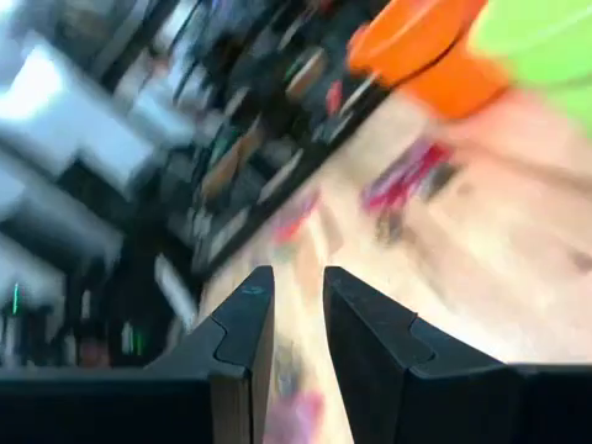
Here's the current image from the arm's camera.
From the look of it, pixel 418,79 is 17.0 inches from the camera.
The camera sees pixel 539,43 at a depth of 9.2 inches.
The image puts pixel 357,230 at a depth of 19.6 inches.
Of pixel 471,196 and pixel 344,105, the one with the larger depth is pixel 344,105.
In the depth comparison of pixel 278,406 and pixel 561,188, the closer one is pixel 561,188.
